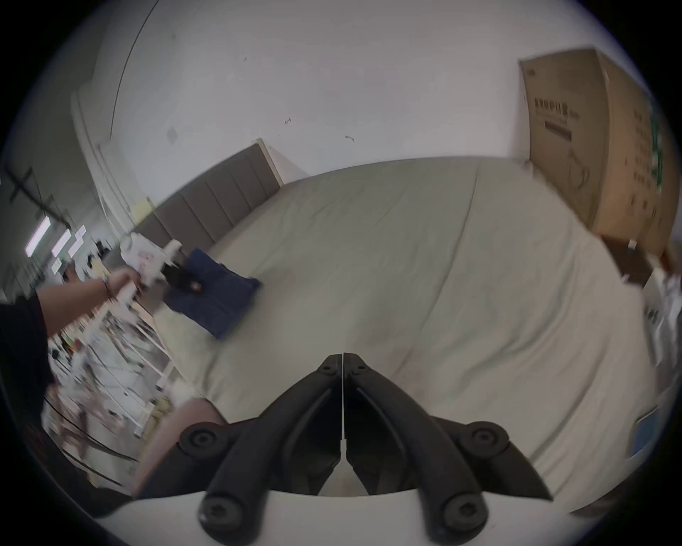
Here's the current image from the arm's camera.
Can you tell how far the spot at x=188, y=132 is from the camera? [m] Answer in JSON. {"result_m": 1.158}
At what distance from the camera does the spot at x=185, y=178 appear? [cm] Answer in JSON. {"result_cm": 164.2}
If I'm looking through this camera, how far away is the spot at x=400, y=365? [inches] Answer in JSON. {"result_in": 10.1}
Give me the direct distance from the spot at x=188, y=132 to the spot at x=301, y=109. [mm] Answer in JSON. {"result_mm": 1236}
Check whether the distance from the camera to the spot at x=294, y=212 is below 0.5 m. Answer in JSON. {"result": false}
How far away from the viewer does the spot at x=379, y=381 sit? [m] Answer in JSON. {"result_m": 0.078}
